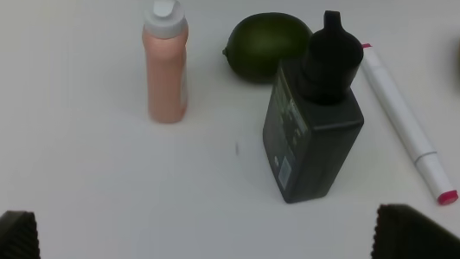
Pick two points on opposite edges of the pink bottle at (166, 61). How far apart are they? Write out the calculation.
True span ≈ 2.8 cm
Endpoints: (146, 61), (185, 61)
Span in the image = 185 - 146 = 39 px
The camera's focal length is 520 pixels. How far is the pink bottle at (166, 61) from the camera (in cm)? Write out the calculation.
Depth = focal length · true span / span in the image = 520 · 2.8 / 39 = 37.3 cm
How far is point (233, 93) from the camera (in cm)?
45.8
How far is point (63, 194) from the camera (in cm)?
39.7
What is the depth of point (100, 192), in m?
0.398
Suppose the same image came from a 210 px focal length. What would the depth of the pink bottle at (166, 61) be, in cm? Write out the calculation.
Depth = focal length · true span / span in the image = 210 · 2.8 / 39 = 15.1 cm
